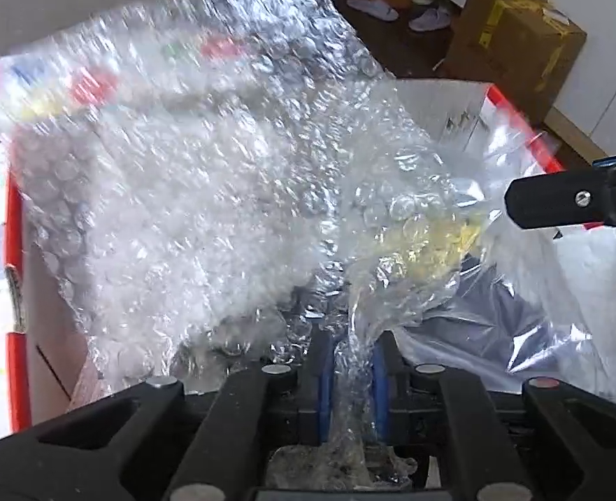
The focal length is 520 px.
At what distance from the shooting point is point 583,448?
2.60 inches

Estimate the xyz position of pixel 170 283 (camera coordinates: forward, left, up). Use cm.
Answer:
(18.0, 4.8, -1.2)

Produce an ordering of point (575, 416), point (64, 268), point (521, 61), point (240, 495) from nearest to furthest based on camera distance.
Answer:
point (240, 495) → point (575, 416) → point (64, 268) → point (521, 61)

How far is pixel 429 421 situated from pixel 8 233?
0.165 meters

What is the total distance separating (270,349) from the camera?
170 millimetres

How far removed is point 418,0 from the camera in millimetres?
2144

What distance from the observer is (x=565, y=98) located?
5.411 feet

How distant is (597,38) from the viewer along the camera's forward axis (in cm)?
144.6

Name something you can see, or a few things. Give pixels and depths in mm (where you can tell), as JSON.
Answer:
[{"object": "bubble wrap sheet", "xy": [217, 187]}, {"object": "open cardboard box", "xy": [18, 283], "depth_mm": 172}]

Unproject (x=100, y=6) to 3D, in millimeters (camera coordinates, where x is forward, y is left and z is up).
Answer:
(1052, 494, 552)

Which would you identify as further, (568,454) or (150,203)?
(150,203)

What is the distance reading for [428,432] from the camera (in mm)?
96

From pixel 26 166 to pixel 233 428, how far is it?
17.5 centimetres

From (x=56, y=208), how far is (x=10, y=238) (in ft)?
0.084

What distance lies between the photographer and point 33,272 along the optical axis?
18.5 cm

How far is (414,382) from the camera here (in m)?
0.105

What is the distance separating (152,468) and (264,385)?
0.095 ft

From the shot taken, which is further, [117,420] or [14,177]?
[14,177]
